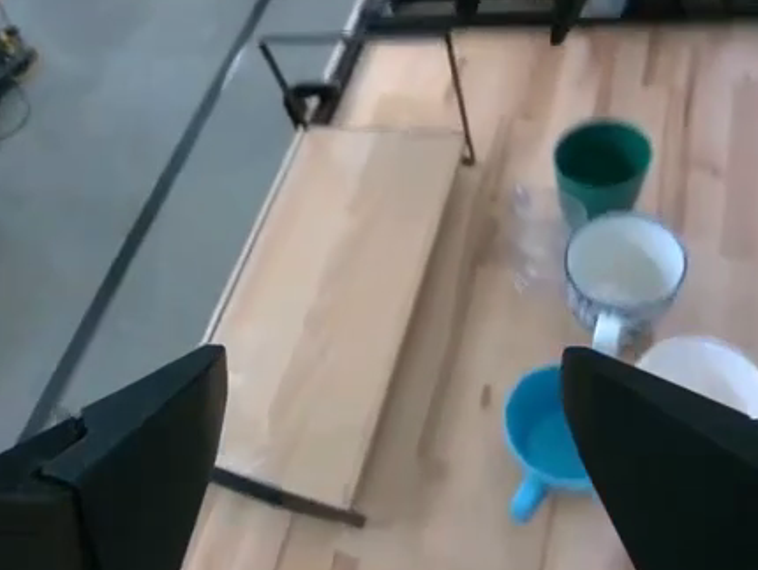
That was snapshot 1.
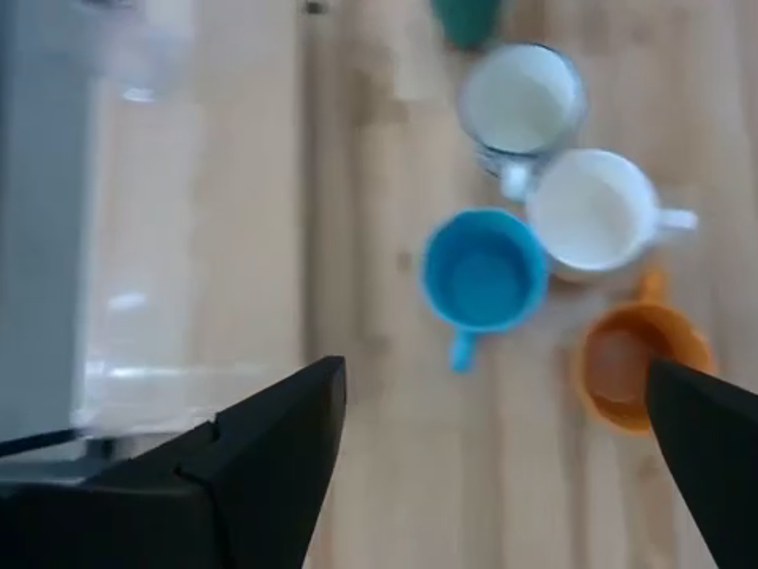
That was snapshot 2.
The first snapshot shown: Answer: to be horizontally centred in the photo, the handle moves left.
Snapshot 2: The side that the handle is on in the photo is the right.
